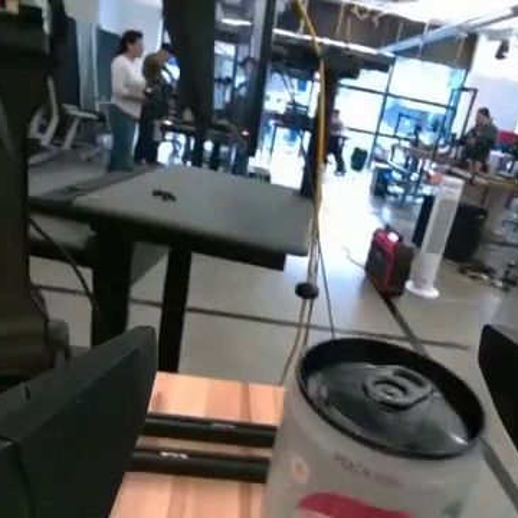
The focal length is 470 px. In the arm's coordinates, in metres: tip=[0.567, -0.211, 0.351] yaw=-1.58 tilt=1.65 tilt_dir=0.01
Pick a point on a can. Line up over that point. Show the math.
Can: pixel (377, 455)
Going straight down, the gripper lands at: (303, 421)
Offset right in the picture ≈ 0.017 m
Offset up in the picture ≈ -0.009 m
Picture right, in the arm's axes = (cos(yaw), sin(yaw)) = (cos(-1.58), sin(-1.58)) = (-0.009, -1.000)
Picture up, in the arm's axes = (-sin(yaw), cos(yaw)) = (1.000, -0.009)
Move = offset right × picture right + offset up × picture up = 0.017 × (-0.009, -1.000) + (-0.009) × (1.000, -0.009) = (-0.009, -0.017) m
New position = tip + move = (0.567, -0.211) + (-0.009, -0.017) = (0.558, -0.228) m
Distance to move = √((-0.009)² + (-0.017)²) = 0.019 m
Already lined up (within 0.02 m)? 0.019 < 0.02, so yes
